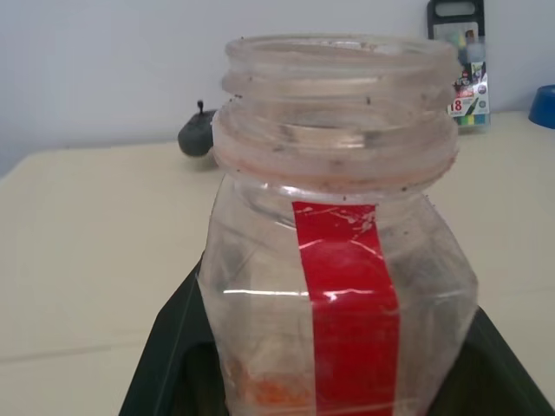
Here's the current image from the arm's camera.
(1) Give the depth of pixel (190, 332) relative to the camera. I need it in cm. Round it.
Solution: 6 centimetres
(2) Pixel (218, 368) is it farther from camera than pixel (187, 161)? Answer yes or no.
Solution: no
(3) is pixel (199, 165) further away than 92 centimetres from cam
Answer yes or no.
Solution: no
